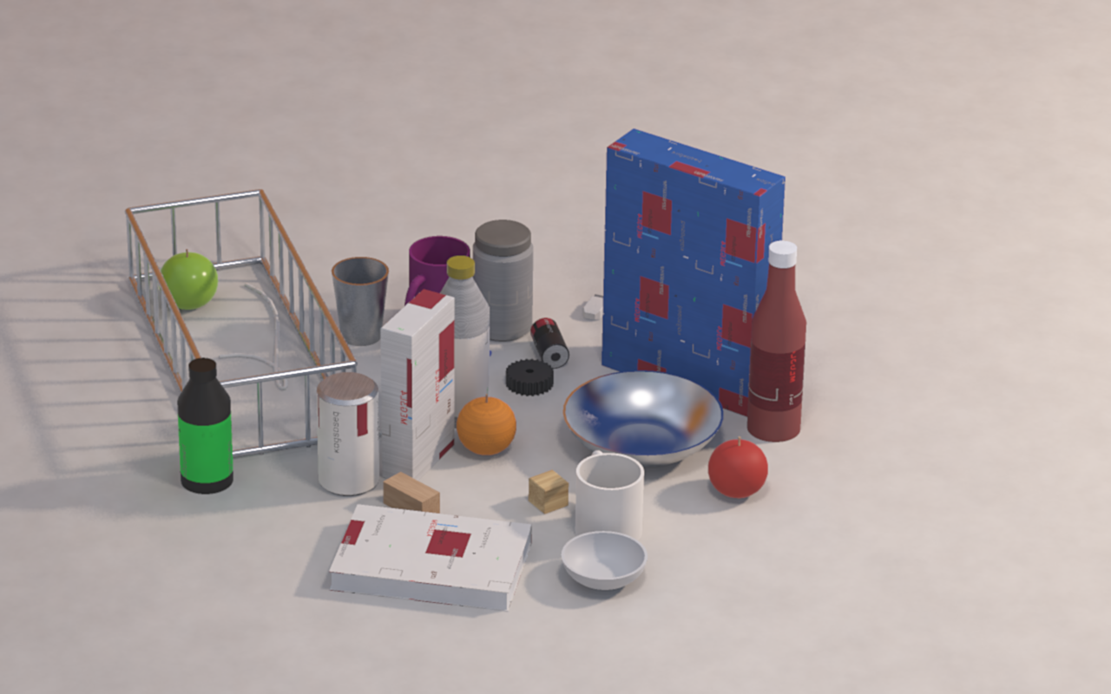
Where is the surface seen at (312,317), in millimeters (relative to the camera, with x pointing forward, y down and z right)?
(4242, -34, -277)

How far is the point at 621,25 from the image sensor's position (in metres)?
5.02

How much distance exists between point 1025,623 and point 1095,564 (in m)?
0.14

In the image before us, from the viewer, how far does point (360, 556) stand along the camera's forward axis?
12.743ft

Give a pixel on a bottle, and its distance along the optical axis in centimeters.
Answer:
[778,352], 407.1 centimeters

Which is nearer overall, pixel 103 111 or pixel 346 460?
pixel 346 460

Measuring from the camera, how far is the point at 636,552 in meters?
3.91

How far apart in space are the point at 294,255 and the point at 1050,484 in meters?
0.90

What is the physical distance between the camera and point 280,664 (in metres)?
3.76

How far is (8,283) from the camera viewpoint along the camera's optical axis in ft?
14.46

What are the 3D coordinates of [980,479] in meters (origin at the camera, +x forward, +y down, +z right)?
(4.072, 0.145, 0.464)

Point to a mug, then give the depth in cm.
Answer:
[609,494], 390.9 cm

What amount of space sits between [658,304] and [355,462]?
412mm

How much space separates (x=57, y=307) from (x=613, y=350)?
2.166 feet

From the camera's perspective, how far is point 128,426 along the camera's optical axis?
4140mm

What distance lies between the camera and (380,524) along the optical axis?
3936 mm

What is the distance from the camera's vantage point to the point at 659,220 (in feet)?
13.53

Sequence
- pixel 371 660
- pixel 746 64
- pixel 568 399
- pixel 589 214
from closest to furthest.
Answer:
pixel 371 660
pixel 568 399
pixel 589 214
pixel 746 64

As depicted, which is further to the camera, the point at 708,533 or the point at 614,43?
the point at 614,43
